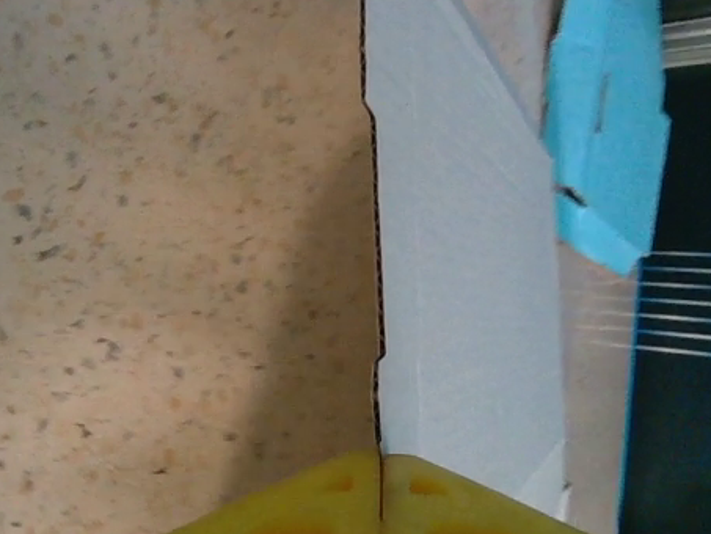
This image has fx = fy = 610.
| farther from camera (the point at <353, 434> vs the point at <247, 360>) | The point at <353, 434> |
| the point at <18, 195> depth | 10.2 cm |
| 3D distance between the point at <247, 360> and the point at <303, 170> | 5.2 cm |
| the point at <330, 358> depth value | 17.8 cm |
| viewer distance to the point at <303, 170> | 16.4 cm |
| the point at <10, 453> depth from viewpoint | 10.3 cm |
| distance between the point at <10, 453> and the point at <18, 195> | 4.3 cm |
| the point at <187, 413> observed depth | 13.5 cm |
